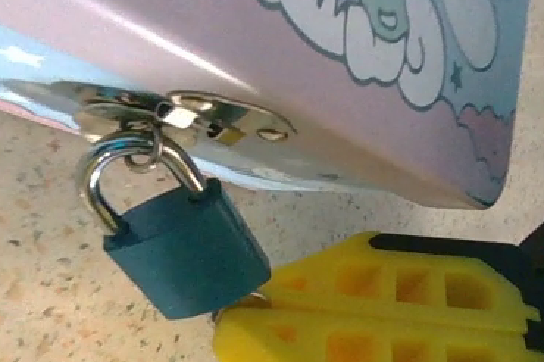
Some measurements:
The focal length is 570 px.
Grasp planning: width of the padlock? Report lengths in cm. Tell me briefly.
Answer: Roughly 2.4 centimetres.
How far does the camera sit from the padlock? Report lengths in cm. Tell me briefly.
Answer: Approximately 10.3 centimetres.
